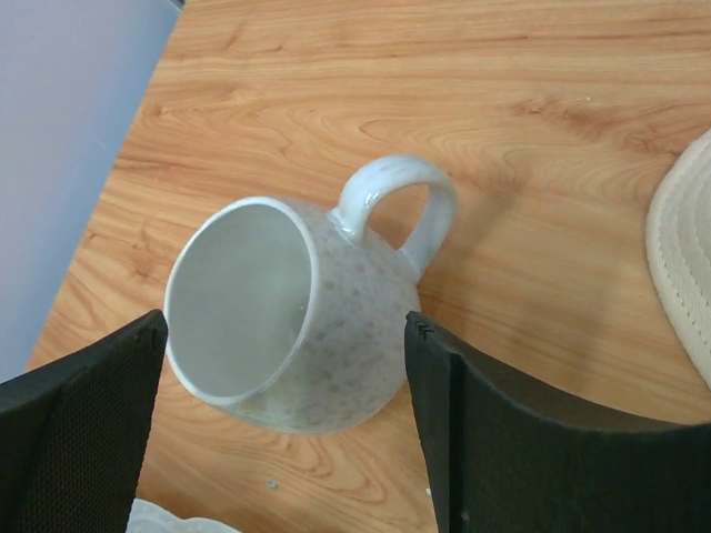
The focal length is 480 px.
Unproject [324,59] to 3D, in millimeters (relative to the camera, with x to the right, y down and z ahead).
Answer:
(-20, -135, 309)

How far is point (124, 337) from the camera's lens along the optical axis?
0.370 feet

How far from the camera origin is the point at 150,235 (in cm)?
35.2

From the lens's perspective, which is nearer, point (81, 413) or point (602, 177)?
point (81, 413)

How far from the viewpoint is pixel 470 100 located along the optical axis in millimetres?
247

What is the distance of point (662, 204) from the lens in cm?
18.6

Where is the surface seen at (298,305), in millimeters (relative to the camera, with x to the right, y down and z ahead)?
(-26, 18, 215)

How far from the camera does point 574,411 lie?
7.8cm

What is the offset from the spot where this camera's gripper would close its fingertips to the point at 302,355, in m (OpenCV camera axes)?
(0.005, 0.010, 0.005)

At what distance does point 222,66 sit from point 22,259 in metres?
0.249

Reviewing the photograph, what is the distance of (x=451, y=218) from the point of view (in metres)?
0.198

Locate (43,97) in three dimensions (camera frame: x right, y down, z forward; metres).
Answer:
(-0.267, -0.146, 0.380)

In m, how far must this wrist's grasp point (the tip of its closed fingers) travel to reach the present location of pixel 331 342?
0.017

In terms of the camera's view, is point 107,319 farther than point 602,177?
Yes

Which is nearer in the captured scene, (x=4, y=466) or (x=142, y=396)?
(x=4, y=466)

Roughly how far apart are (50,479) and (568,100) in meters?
0.235

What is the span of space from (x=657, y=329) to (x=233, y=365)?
0.159 metres

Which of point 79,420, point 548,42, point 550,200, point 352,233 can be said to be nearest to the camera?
point 79,420

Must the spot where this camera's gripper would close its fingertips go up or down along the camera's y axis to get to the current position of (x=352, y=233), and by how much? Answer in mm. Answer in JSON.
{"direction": "up", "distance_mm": 30}

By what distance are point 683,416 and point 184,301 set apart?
185mm

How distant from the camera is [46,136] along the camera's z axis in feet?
1.278

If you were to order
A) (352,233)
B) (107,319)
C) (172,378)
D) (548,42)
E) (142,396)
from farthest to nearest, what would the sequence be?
(107,319) → (172,378) → (548,42) → (352,233) → (142,396)

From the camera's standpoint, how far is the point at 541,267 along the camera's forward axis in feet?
0.683

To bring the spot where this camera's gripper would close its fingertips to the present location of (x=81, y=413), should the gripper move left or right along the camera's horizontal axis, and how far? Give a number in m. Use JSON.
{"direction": "left", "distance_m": 0.031}

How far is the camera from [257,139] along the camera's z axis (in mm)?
321

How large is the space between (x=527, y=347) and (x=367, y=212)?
9.0 cm

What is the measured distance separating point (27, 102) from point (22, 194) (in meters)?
0.078
